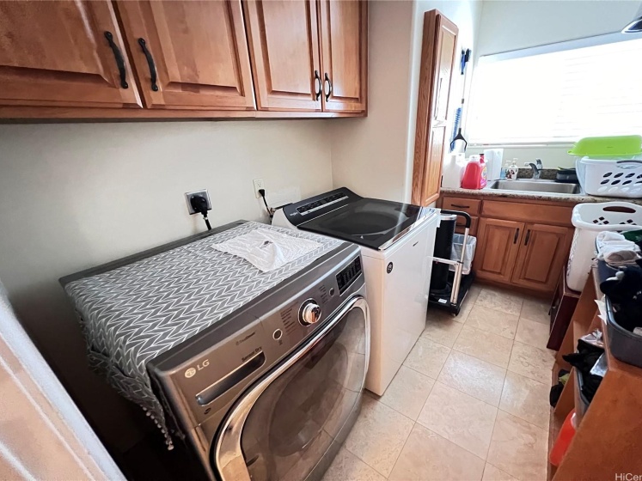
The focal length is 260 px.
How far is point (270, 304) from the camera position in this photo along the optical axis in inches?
26.2

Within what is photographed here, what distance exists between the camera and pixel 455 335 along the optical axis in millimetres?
1766

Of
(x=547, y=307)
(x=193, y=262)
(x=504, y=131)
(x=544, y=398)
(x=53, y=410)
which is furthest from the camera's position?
(x=504, y=131)

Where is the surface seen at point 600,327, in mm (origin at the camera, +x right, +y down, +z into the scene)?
(1151, 359, 1064)

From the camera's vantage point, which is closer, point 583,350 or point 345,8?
point 583,350

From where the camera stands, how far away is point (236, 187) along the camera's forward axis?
1340mm

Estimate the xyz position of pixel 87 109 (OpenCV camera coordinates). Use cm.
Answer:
(-58, -33, 67)

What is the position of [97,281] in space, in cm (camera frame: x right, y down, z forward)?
(-70, 13, 85)

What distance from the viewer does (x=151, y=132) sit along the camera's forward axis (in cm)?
104

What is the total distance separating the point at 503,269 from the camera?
2.05 metres

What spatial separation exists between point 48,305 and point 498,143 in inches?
125

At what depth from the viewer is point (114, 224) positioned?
1008 mm

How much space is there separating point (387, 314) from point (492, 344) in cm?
100

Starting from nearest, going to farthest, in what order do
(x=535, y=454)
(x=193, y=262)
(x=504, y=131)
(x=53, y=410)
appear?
(x=53, y=410) < (x=193, y=262) < (x=535, y=454) < (x=504, y=131)

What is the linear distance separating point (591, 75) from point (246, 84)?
8.63ft

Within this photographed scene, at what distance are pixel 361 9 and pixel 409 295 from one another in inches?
57.6

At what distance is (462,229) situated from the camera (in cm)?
209

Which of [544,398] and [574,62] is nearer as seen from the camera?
[544,398]

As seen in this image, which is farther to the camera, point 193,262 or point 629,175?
point 629,175

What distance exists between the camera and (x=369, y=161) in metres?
1.66

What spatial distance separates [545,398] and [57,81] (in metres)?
2.23

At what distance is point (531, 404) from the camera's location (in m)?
1.31

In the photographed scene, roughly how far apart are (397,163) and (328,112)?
0.53m
